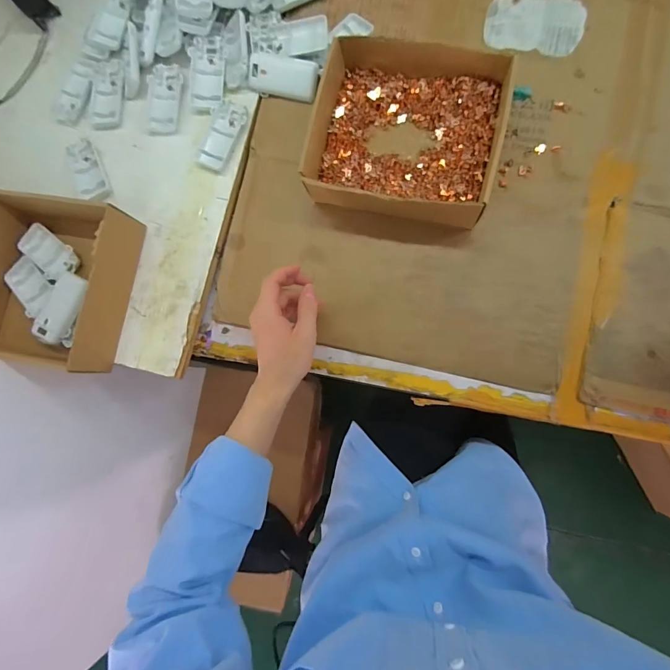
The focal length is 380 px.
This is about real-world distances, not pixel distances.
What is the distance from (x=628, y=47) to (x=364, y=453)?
58.6cm

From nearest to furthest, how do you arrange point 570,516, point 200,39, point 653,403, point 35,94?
point 653,403, point 200,39, point 35,94, point 570,516

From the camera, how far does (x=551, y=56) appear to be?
45.0 cm

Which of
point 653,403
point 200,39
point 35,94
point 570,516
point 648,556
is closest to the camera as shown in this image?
point 653,403

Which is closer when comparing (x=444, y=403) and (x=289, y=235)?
(x=444, y=403)

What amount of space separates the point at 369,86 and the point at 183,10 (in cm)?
26.6

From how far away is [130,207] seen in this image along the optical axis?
521 millimetres

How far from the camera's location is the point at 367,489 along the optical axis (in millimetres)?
503

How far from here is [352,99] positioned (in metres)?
0.470

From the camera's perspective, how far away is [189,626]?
0.999 ft

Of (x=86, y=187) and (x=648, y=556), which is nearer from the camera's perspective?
(x=86, y=187)

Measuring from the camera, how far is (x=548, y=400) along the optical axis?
420 mm

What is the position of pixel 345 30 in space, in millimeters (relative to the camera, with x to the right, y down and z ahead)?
(14, -397, 496)

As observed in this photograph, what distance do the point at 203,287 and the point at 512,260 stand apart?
1.266 feet

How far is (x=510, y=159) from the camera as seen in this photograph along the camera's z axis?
447 mm

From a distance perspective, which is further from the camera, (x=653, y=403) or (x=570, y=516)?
(x=570, y=516)

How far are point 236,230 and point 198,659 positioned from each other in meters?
0.443

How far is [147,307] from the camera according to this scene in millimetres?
504

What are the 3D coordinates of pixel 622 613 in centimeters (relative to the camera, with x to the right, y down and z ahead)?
(74.4, 72.1, 96.8)

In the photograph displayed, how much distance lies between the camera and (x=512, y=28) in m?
0.463

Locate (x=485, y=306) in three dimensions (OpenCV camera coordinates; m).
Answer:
(0.181, -0.034, 0.450)

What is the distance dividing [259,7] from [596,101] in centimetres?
43.9

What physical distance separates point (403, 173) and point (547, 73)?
0.697 ft
